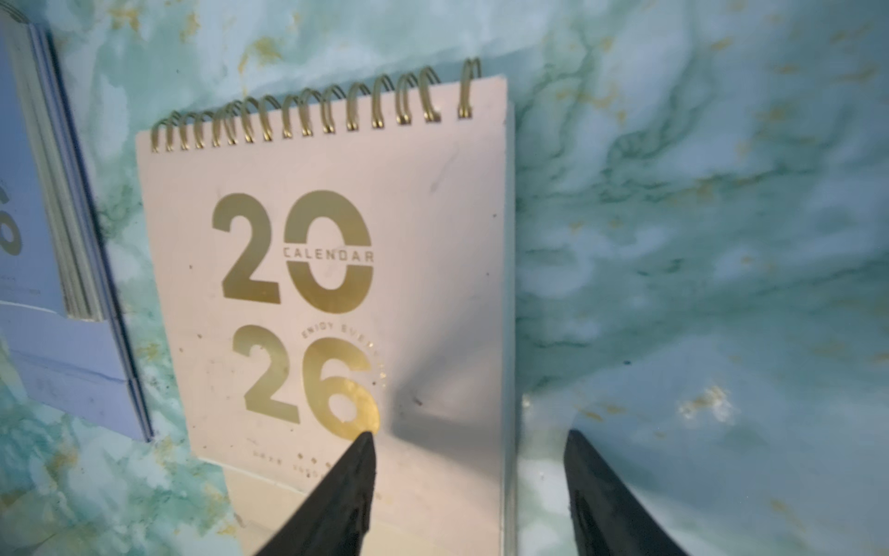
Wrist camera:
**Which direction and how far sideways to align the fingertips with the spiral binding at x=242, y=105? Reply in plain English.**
Maybe 2.9 inches left.

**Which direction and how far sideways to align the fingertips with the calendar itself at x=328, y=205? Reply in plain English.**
Maybe 1.6 inches left.

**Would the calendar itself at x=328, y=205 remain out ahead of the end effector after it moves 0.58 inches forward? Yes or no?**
Yes

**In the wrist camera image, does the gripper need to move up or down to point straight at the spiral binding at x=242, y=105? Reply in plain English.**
Go up.

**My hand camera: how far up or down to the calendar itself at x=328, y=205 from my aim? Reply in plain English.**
I'd say 2.5 inches up.

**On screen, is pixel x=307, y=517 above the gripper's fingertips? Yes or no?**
No.

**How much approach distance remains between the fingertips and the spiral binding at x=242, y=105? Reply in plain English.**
Around 2.1 inches to go.

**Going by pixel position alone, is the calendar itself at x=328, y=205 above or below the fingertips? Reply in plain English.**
In the picture, the calendar itself at x=328, y=205 is above the fingertips.

